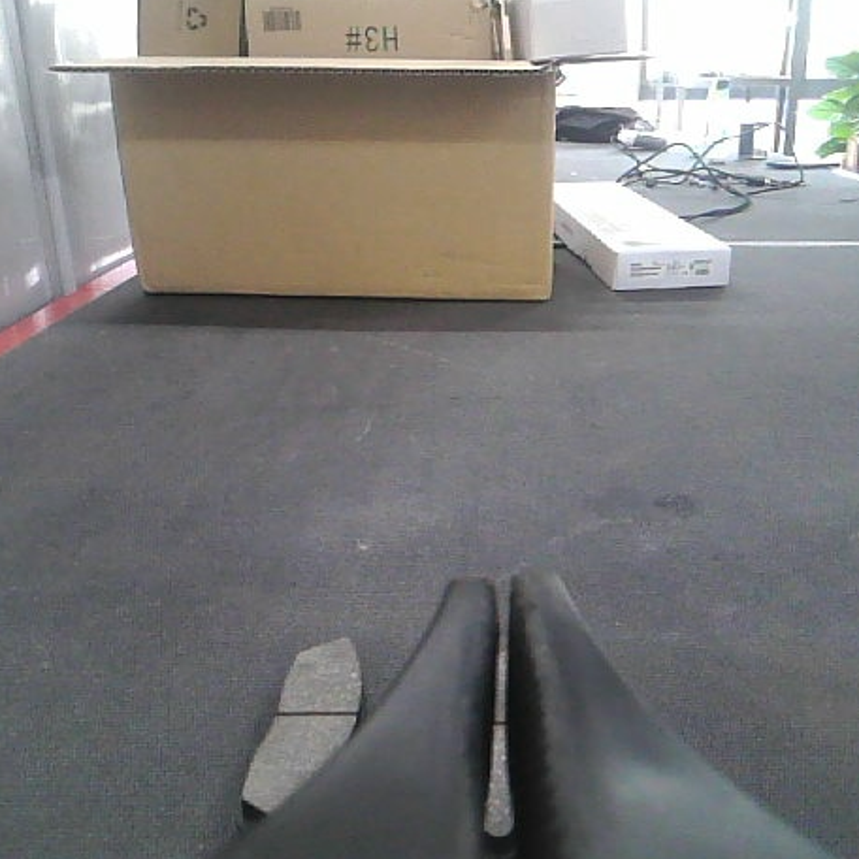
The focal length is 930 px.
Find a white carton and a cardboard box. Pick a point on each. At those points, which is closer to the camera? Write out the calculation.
White carton: pixel (632, 240), depth ≈ 110.3 cm
Cardboard box: pixel (285, 178), depth ≈ 97.0 cm
Comparison: 97.0 < 110.3
Closer: cardboard box
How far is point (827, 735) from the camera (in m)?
0.369
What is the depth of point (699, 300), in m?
1.021
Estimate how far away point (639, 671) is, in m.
0.405
